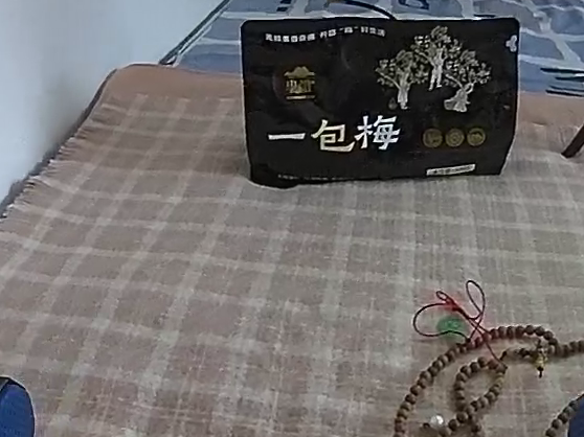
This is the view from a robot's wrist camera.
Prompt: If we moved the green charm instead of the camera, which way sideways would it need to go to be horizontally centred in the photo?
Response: left

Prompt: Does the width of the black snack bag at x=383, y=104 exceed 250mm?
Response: no

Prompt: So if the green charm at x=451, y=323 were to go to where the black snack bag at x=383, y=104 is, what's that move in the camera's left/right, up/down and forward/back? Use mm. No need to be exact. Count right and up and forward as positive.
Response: (-28, 160, 125)

